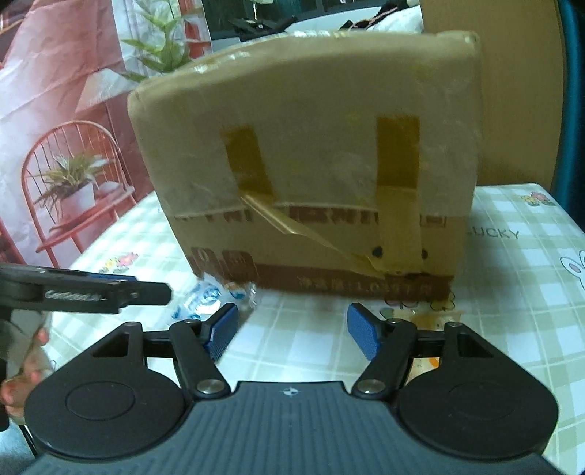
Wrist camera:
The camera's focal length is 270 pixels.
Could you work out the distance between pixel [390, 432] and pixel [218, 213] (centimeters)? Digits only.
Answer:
22.8
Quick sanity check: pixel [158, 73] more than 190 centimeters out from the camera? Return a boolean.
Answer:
false
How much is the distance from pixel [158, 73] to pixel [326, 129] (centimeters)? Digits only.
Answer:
99.6
